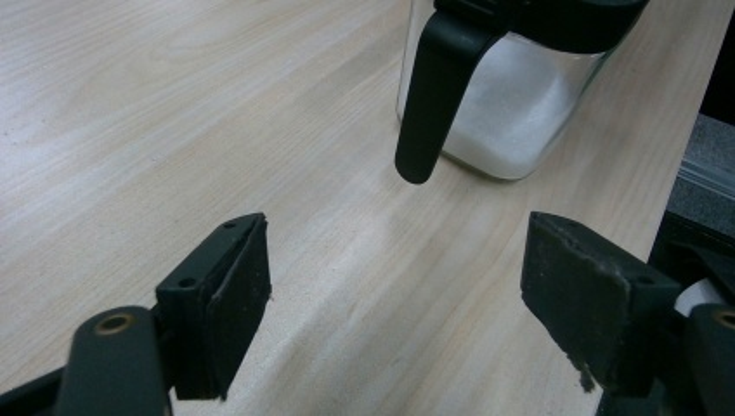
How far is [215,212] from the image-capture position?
153mm

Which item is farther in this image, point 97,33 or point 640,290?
point 97,33

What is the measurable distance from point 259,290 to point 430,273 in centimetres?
7.5

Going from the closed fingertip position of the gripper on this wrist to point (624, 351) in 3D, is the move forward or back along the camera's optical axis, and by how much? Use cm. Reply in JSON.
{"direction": "back", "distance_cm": 4.6}

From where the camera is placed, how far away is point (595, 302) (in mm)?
73

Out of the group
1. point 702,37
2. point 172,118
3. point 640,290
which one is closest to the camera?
point 640,290

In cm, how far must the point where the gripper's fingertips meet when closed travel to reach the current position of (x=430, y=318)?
4.0

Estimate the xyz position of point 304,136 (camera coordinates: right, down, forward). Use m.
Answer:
(-0.030, -0.035, 0.180)

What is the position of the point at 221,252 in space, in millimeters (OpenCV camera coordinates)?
(-29, 9, 75)

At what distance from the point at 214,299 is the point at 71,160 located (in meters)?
0.146

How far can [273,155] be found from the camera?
0.173 metres

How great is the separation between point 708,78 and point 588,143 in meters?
0.114

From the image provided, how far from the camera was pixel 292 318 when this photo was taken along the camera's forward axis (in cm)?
13.1

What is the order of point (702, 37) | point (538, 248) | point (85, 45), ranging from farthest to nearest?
point (702, 37) > point (85, 45) > point (538, 248)

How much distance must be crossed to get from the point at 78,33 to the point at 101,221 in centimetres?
14.1

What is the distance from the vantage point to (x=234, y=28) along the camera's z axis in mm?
229

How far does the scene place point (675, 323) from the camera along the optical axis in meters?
0.065

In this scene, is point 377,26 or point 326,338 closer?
point 326,338

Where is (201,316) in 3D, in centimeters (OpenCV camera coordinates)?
(-2.8, 1.8, 6.3)

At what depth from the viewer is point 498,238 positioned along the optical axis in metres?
0.155

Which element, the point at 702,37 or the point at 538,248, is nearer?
the point at 538,248

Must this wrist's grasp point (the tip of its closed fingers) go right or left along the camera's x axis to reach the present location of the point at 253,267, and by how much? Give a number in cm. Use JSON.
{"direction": "left", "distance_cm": 3.5}

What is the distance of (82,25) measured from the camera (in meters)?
0.222

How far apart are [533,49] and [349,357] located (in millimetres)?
116

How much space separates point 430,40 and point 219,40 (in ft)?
0.531

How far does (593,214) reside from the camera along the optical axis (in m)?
0.165

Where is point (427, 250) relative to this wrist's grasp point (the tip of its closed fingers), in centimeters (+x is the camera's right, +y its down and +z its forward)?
(1.4, 0.9, 3.6)
